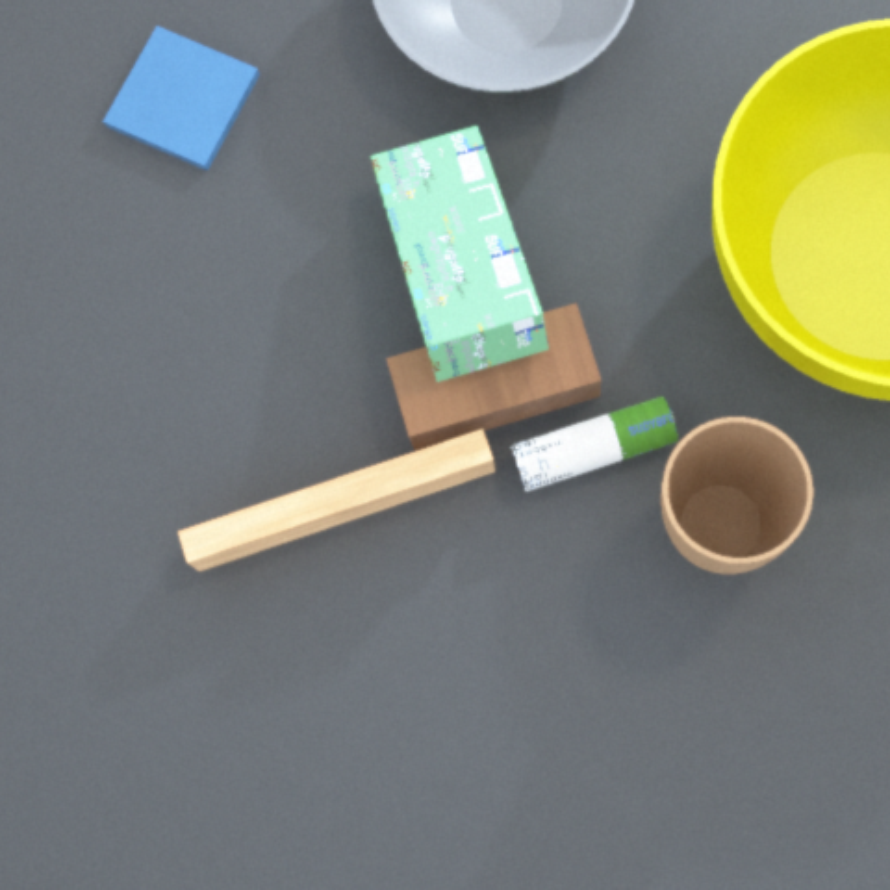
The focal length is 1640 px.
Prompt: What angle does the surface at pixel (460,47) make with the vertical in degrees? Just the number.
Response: 57

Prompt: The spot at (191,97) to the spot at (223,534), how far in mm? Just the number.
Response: 212

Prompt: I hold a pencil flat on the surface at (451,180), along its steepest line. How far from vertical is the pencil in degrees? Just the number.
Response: 73

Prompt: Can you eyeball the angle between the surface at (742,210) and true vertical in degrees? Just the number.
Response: 36

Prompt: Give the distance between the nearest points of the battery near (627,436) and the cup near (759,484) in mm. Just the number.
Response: 18

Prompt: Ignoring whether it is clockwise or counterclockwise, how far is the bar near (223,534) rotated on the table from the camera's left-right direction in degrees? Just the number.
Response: 18

